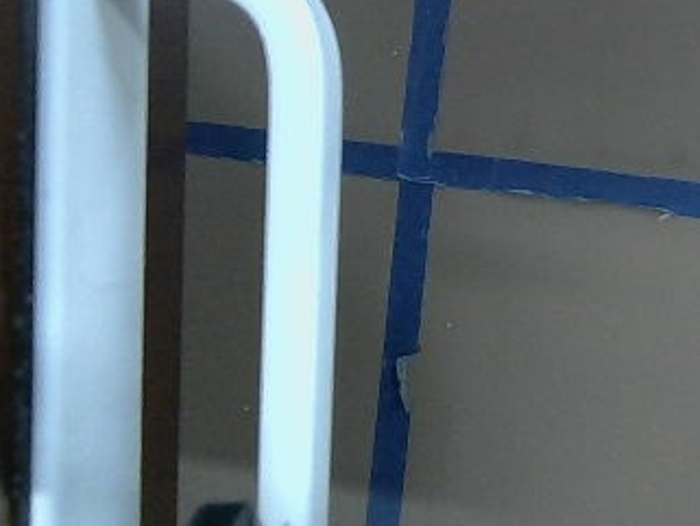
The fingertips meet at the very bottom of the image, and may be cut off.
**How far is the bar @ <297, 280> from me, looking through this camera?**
13.4 cm

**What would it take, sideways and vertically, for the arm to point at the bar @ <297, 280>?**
3.7 cm left / 4.4 cm up

